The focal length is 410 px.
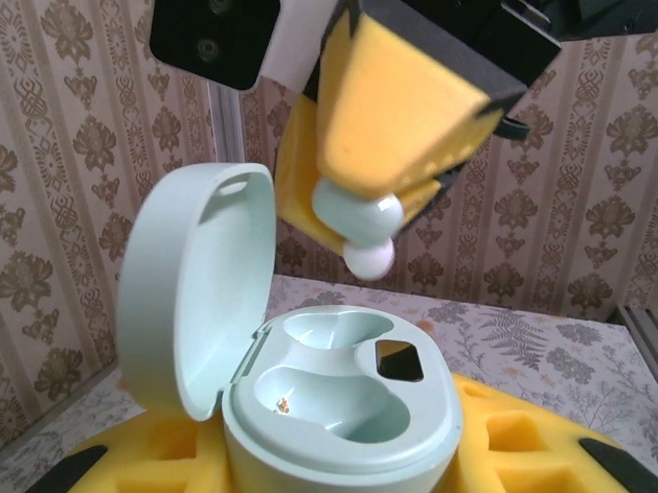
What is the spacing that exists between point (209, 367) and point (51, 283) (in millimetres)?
544

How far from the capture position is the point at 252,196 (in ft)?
0.30

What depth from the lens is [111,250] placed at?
592 mm

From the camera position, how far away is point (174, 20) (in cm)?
14.4

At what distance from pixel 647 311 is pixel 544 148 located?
32.8 centimetres

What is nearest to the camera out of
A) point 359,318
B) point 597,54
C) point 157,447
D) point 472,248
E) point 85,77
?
point 157,447

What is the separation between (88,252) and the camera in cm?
55.4

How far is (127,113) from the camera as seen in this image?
58.8 centimetres

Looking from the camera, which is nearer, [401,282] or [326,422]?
[326,422]

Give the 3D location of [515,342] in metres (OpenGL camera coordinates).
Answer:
(0.279, -0.144, -0.604)

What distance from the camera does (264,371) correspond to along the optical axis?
7.1 cm

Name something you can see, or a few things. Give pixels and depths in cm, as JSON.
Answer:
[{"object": "open mint case", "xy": [340, 415], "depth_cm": 6.8}]

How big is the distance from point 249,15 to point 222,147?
26.99 inches

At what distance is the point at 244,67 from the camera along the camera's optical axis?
15.7 centimetres

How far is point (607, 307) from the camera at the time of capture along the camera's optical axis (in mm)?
693

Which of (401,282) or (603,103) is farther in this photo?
(401,282)

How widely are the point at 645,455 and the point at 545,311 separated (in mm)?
331

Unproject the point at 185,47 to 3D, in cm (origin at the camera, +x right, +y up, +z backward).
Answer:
(-5.3, 7.3, -14.9)
